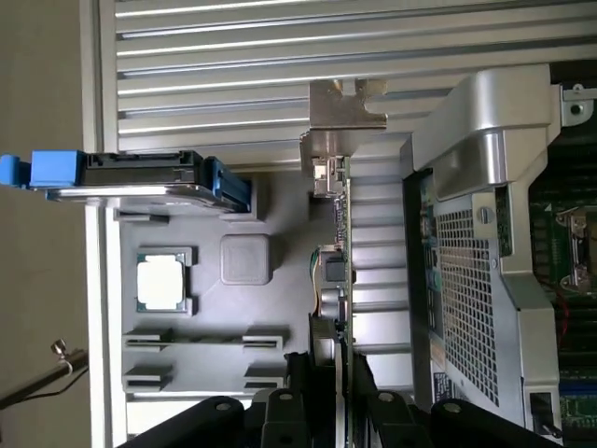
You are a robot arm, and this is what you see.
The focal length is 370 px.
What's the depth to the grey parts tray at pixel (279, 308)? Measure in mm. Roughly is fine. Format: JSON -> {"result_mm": 350}
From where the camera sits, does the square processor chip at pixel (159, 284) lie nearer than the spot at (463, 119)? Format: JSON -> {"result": false}
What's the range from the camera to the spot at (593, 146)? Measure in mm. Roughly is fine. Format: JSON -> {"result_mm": 316}
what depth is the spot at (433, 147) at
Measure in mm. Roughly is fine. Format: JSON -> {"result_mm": 252}
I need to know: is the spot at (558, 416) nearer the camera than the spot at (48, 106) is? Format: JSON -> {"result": true}
